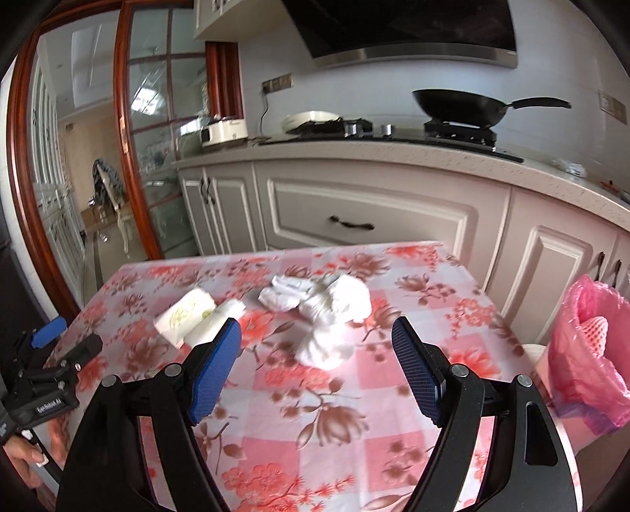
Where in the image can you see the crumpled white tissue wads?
(334,311)

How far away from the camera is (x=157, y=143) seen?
46.42 inches

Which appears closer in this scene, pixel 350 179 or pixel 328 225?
pixel 350 179

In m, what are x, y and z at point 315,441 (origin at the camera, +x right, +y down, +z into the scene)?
(-0.001, 0.167, 0.179)

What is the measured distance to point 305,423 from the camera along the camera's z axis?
19.6 cm

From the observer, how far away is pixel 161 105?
1.08m

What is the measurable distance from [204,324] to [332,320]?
0.571ft

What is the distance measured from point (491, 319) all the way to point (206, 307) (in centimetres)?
41.6

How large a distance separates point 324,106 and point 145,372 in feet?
4.24

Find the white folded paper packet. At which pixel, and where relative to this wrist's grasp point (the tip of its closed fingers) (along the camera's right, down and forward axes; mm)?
(185, 317), offset (-184, 43, 168)

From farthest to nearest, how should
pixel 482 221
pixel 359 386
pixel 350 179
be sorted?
pixel 350 179 > pixel 482 221 > pixel 359 386

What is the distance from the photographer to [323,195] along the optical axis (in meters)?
0.64

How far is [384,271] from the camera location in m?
0.41

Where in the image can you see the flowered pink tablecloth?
(315, 433)

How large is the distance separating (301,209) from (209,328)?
50.9 cm

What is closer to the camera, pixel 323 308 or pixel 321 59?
pixel 323 308

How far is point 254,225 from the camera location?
0.93m

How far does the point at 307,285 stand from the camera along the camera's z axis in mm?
309

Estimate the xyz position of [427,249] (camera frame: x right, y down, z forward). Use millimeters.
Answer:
(226, -21, 459)

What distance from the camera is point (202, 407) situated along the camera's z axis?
67 millimetres
